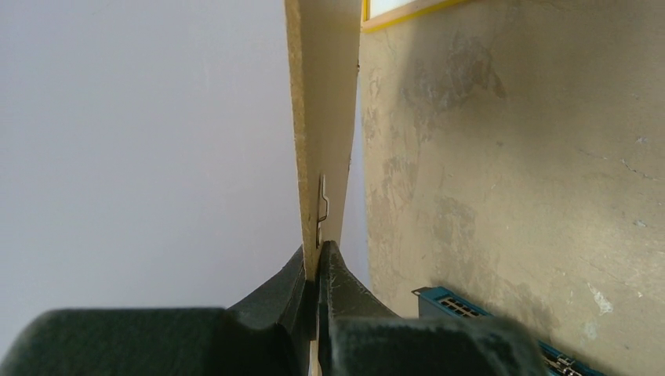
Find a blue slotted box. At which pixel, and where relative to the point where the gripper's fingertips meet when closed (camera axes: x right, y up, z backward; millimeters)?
(470, 309), offset (192, -138, -315)

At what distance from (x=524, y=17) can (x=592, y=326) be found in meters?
0.322

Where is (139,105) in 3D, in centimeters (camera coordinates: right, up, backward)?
(-32.6, 14.2, -55.1)

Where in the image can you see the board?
(322, 118)

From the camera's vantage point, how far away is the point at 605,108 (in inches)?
11.46

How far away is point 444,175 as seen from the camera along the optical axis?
0.492m

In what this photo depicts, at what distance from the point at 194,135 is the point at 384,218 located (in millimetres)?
381

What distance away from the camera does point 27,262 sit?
1.700 feet

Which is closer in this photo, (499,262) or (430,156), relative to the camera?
(499,262)

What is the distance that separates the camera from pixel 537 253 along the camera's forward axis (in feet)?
1.229

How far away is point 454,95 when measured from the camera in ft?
1.480

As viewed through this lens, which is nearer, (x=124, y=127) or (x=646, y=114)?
(x=646, y=114)

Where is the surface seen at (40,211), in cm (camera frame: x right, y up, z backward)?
(-46.0, -3.1, -51.5)

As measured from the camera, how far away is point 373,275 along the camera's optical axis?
0.727 meters

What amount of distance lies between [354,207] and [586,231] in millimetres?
461

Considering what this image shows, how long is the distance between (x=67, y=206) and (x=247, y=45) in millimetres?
400

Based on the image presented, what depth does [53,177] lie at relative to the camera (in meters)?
0.516

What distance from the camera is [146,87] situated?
0.551 m

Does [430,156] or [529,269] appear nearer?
[529,269]
